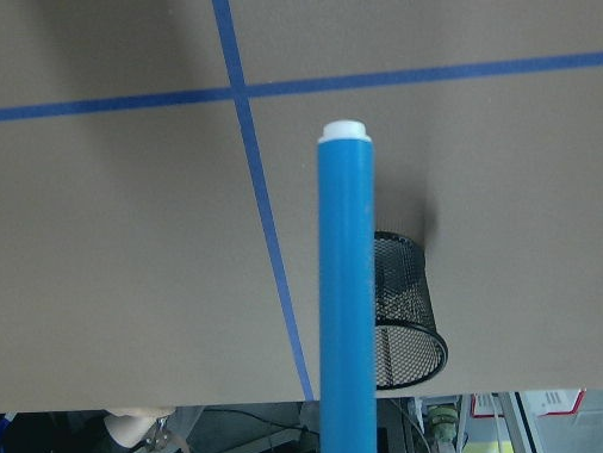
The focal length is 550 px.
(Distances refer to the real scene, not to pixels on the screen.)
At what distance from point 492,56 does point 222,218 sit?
0.772 feet

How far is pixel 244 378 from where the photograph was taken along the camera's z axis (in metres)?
0.612

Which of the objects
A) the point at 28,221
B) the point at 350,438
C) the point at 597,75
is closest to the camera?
the point at 350,438

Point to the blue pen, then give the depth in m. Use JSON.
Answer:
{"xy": [346, 316], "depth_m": 0.129}

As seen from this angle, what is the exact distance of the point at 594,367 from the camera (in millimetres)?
577

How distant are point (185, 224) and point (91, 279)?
12.0 cm

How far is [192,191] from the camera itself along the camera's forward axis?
0.430m

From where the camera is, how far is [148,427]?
1035 millimetres

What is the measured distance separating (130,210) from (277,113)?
152mm

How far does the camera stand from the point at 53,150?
0.407 m

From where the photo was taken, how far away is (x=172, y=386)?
0.628 meters

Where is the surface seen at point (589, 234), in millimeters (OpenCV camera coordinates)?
(235, 6, 449)

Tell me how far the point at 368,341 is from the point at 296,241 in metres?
0.335

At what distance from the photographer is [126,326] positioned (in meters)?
0.551

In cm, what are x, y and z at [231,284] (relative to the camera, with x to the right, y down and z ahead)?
(-6.4, 5.3, 50.5)

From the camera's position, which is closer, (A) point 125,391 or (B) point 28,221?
(B) point 28,221

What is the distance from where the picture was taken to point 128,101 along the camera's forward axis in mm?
377

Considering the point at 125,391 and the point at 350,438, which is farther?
the point at 125,391
